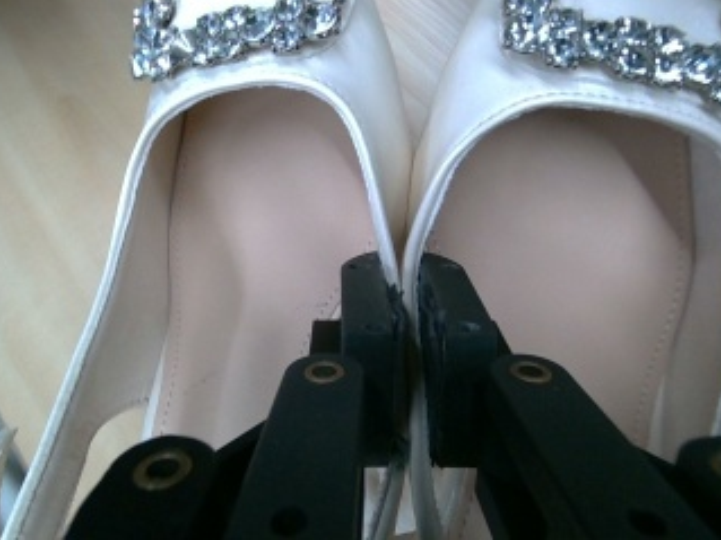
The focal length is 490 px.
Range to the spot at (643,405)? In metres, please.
0.151
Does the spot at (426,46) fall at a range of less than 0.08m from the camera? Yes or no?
no
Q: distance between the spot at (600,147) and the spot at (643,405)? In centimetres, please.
8.0
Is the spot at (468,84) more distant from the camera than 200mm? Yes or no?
no
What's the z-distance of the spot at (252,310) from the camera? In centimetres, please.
16.7
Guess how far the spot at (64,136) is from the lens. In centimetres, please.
23.3
